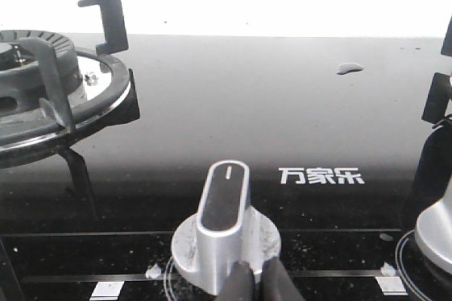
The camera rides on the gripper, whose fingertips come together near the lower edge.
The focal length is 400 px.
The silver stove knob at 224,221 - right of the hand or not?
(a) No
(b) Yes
a
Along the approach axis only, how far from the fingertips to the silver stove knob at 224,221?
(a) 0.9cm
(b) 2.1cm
b
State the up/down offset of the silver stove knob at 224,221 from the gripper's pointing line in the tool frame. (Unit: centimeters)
1.2cm up.
